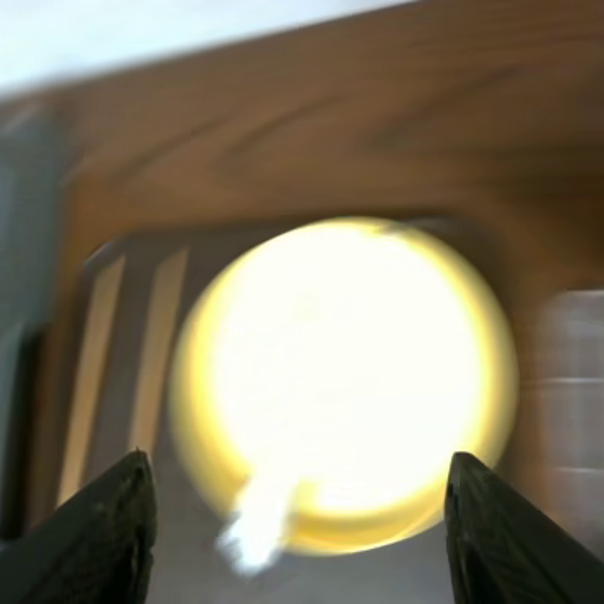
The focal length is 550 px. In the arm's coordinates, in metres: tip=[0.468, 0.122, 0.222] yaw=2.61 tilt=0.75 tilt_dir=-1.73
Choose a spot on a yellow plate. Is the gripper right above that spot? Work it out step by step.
Yellow plate: pixel (344, 366)
Spot straight below the gripper: (423, 464)
Offset right in the image ~ -0.043 m
Offset up in the image ~ 0.056 m
Image right, in the arm's axes = (cos(yaw), sin(yaw)) = (cos(2.61), sin(2.61)) = (-0.862, 0.507)
Image up, in the arm's axes = (-sin(yaw), cos(yaw)) = (-0.507, -0.862)
Move = offset right * image right + offset up * image up = -0.043 * (-0.862, 0.507) + 0.056 * (-0.507, -0.862) = (0.009, -0.070) m
New position = tip + move = (0.468, 0.122) + (0.009, -0.070) = (0.477, 0.052) m
Length of the move = sqrt(0.009**2 + (-0.070)**2) = 0.071 m
Lined up (within 0.02 m)? 0.071 >= 0.02, so no
